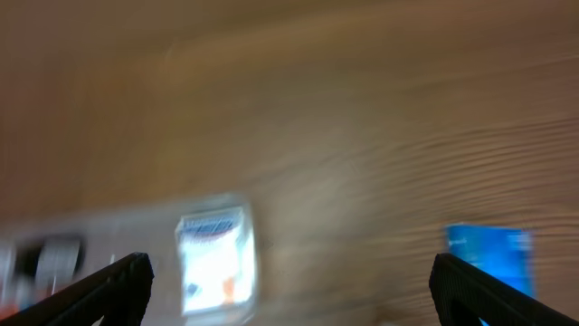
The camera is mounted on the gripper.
1. I need to know: is the surface at (537,46) nearer the camera than the surface at (537,201) is?
no
2. Compute the depth of the surface at (402,248) in camera coordinates.
Relative to the camera, the surface at (402,248) sits at a depth of 0.386 m.
3. What's the camera depth reading for the surface at (365,70)?
The distance between the lens and the surface at (365,70) is 0.463 m.
4. Find the real distance, not the image one, between the surface at (398,168) and the surface at (537,46).
The straight-line distance between the surface at (398,168) and the surface at (537,46) is 0.293 m.
5. Distance between the surface at (417,62) and the surface at (402,248) please
A string stretched from the surface at (417,62) to the surface at (402,248) would measure 0.283 m.
6. What's the z-distance of the surface at (417,62) from the camera?
Looking through the camera, the surface at (417,62) is about 0.457 m away.
7. How distant is the surface at (109,228) from the surface at (537,201)?
Measured in 3D, the distance from the surface at (537,201) to the surface at (109,228) is 0.599 m.
8. In this picture, how far from the camera is the surface at (109,228)?
The surface at (109,228) is at a depth of 0.433 m.
